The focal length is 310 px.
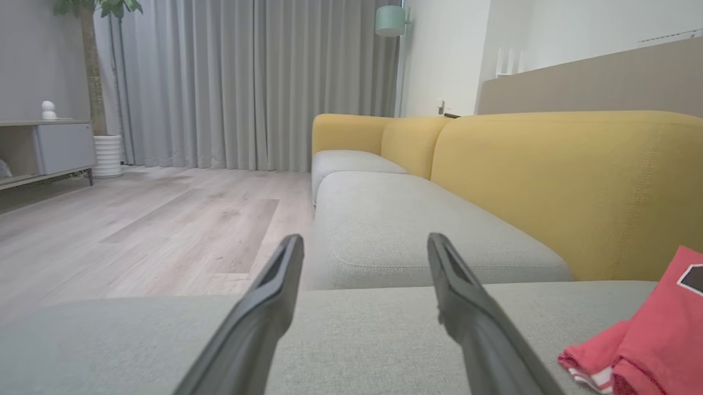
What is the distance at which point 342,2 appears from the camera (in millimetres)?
3349

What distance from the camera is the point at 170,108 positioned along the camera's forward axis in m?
3.373

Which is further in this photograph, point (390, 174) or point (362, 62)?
point (362, 62)

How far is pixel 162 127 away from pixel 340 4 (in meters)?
2.284

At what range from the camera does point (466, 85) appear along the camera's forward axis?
193.6cm

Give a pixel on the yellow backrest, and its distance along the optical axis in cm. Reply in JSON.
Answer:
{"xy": [580, 186], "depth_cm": 71.4}

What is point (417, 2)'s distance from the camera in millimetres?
2960

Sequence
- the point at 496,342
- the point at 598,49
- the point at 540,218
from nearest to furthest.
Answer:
the point at 496,342, the point at 540,218, the point at 598,49

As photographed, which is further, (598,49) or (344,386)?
(598,49)

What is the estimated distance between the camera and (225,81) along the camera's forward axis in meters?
3.380

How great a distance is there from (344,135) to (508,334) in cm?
282.0

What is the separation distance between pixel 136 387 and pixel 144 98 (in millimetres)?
3853

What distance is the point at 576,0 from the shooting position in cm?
145.1

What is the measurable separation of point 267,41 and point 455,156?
2.767 m

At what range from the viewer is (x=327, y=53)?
3.434 metres

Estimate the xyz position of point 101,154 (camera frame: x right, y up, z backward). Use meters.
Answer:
(-2.105, 0.362, -2.671)

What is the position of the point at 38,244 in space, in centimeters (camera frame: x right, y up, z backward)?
(-138.7, -20.5, -135.9)

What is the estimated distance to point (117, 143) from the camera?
276.0 cm
